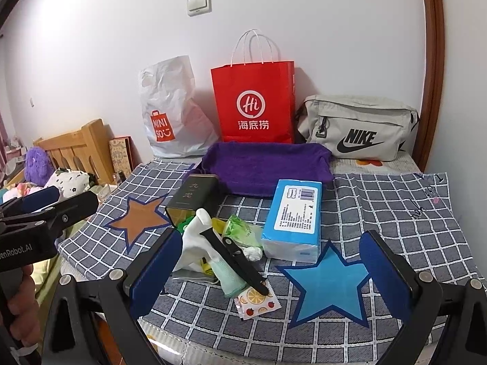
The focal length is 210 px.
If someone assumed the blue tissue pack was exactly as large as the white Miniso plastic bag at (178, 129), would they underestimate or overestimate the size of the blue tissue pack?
Overestimate
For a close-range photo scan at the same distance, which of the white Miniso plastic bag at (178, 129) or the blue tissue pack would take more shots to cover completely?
The white Miniso plastic bag
